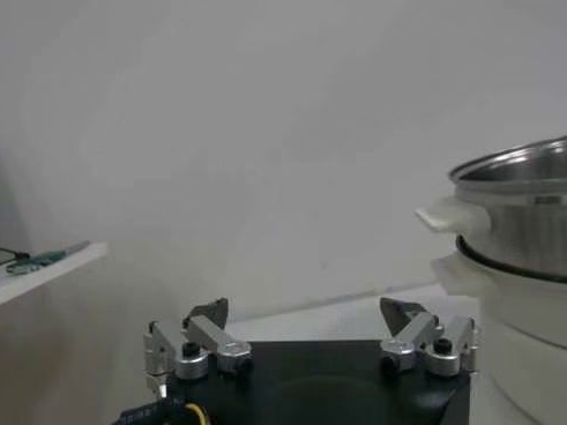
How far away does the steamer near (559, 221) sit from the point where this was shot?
0.252 m
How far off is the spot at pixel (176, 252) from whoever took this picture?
0.706 m
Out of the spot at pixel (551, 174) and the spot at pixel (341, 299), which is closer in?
the spot at pixel (551, 174)
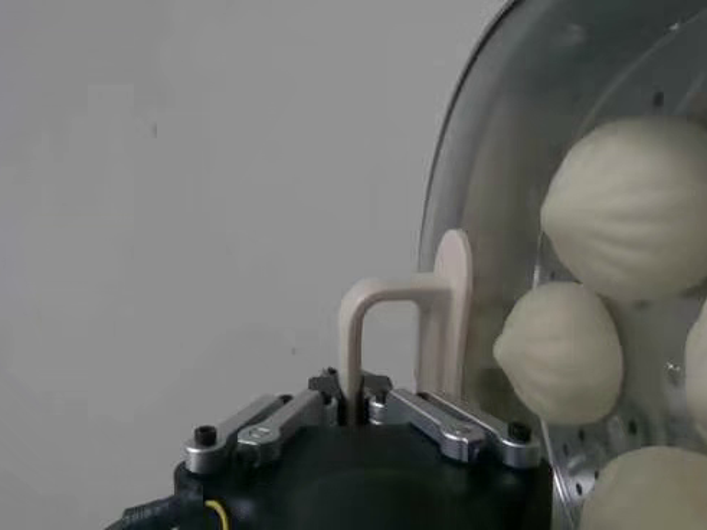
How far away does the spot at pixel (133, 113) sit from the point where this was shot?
0.467 m
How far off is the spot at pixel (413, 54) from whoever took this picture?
0.479 m
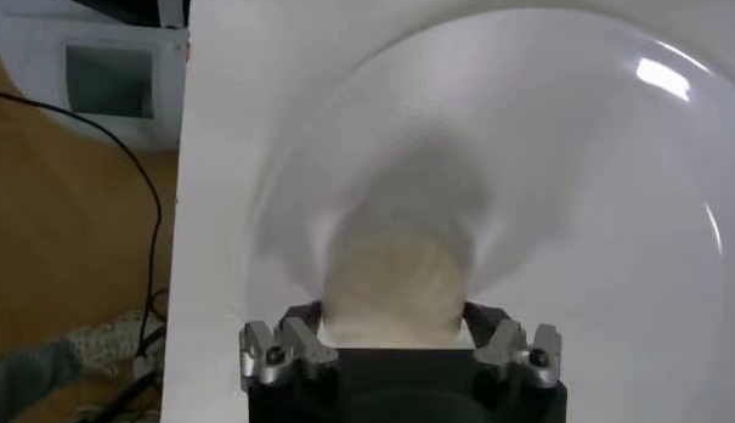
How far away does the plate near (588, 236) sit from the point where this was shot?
0.233 m
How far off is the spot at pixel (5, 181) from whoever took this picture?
1.008 m
